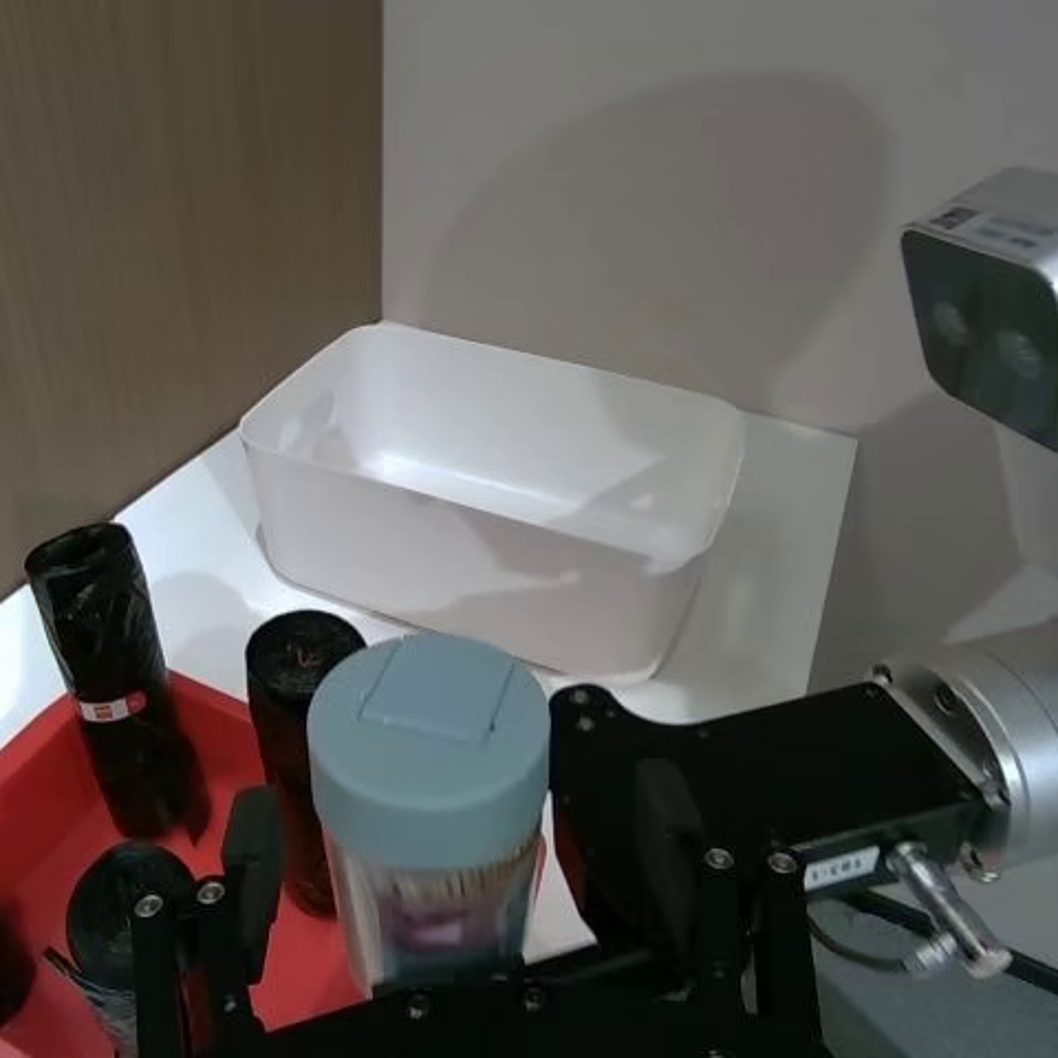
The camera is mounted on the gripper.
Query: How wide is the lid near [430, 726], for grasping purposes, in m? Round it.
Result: 0.05 metres
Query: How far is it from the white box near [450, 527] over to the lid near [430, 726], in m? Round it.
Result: 0.33 metres
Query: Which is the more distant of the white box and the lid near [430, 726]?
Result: the white box
